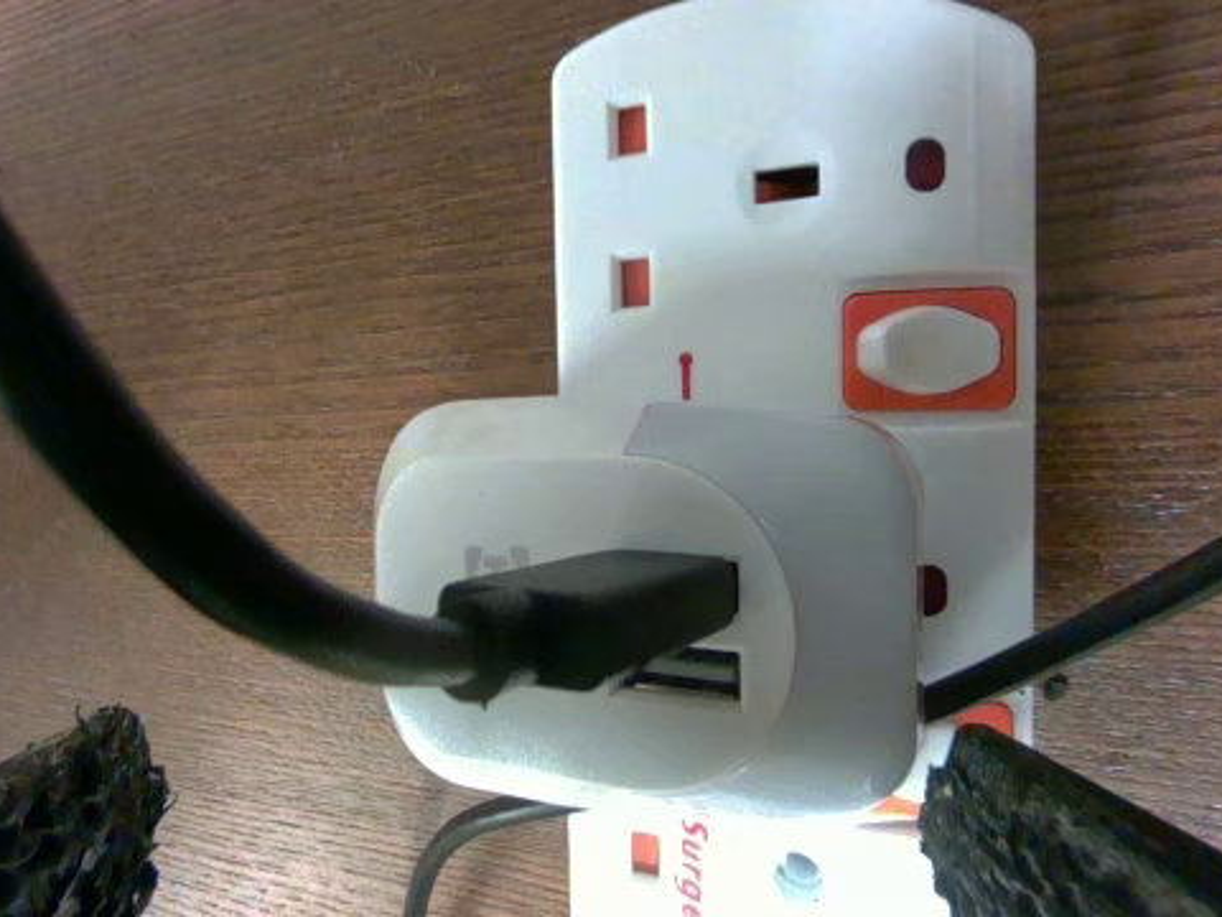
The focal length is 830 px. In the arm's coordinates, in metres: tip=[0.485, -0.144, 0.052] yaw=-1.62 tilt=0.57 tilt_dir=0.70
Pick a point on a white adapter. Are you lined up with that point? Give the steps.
White adapter: pixel (782, 429)
Where the gripper would land: (550, 759)
Error right in the image ≈ 0.025 m
Error up in the image ≈ 0.037 m
Image right, in the arm's axes = (cos(yaw), sin(yaw)) = (cos(-1.62), sin(-1.62)) = (-0.049, -0.999)
Image up, in the arm's axes = (-sin(yaw), cos(yaw)) = (0.999, -0.049)
Move = error right × image right + error up × image up = 0.025 × (-0.049, -0.999) + 0.037 × (0.999, -0.049) = (0.036, -0.027) m
New position = tip + move = (0.485, -0.144) + (0.036, -0.027) = (0.521, -0.171) m
Distance to move = √(0.036² + (-0.027)²) = 0.045 m
Lined up (within 0.02 m)? 0.045 ≥ 0.02, so no
